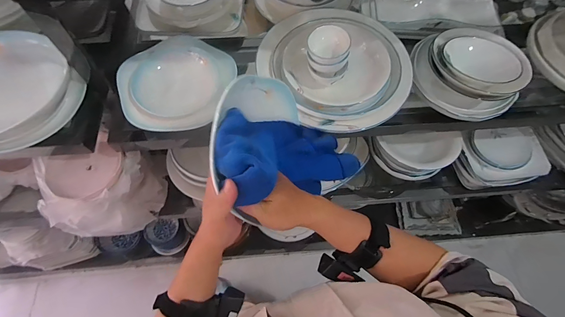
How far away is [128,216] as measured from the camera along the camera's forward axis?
0.915 m

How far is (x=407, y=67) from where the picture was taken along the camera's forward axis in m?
0.680

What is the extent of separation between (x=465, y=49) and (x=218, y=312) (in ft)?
2.529

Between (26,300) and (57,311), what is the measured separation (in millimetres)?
256

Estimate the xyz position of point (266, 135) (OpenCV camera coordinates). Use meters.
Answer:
(-0.022, -0.034, 0.415)

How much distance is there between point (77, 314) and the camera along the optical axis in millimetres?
1455

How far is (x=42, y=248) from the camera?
1150 mm

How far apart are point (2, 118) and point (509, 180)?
1408 mm

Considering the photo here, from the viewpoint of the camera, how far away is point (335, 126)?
24.81 inches

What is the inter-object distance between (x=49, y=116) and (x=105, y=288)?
3.841 feet

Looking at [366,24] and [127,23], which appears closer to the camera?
[366,24]

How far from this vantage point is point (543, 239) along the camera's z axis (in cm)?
145.5

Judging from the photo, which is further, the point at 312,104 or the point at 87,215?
the point at 87,215

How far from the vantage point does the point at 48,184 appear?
0.773 m

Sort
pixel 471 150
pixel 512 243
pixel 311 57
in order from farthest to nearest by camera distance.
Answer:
pixel 512 243
pixel 471 150
pixel 311 57

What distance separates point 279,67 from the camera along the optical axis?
27.07 inches

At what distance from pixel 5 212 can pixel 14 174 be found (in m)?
0.189

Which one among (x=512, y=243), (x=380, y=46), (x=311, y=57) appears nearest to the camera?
(x=311, y=57)

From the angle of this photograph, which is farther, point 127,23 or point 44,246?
point 44,246

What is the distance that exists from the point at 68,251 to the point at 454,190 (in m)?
1.551

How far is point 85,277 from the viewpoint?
1.491 meters

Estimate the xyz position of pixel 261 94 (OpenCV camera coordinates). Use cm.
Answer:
(-3.3, -10.2, 45.6)

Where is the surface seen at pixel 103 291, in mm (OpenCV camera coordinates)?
(-930, 694, 1499)
